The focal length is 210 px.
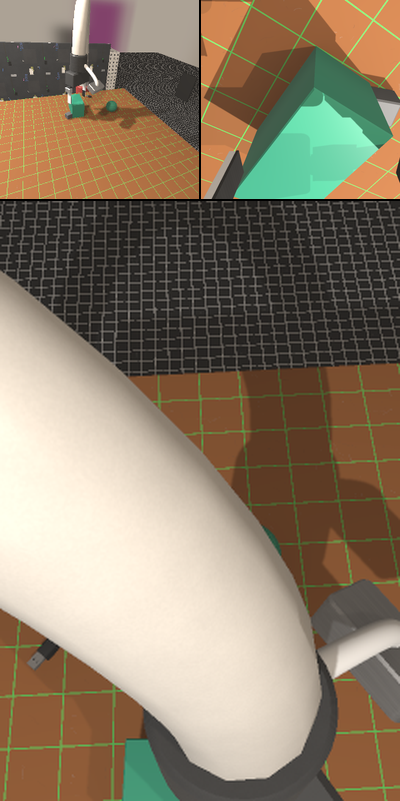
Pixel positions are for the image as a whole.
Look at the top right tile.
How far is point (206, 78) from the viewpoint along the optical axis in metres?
0.187

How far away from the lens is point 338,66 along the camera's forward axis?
15.7 cm

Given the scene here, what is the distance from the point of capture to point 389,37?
0.155 meters

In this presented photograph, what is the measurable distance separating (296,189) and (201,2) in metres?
0.143

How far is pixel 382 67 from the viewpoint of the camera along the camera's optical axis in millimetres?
168

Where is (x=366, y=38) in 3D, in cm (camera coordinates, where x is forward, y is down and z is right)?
(15.7, -4.6, 5.0)

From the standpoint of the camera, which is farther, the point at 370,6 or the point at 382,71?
the point at 382,71

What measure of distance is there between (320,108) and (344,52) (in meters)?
0.073

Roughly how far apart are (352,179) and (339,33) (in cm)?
16.5

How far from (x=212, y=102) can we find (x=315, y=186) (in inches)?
4.60

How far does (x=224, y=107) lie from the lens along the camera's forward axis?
0.200 m

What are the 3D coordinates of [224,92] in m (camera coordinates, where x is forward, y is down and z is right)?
(0.192, -0.006, -0.064)

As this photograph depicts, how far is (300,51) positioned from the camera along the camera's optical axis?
167 mm

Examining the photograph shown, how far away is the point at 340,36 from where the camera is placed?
0.158 meters

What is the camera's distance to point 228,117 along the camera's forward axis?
20.5 cm

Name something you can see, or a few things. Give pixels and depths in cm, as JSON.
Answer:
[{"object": "block", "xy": [388, 103], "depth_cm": 15.7}, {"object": "box", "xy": [314, 134], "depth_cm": 11.8}]
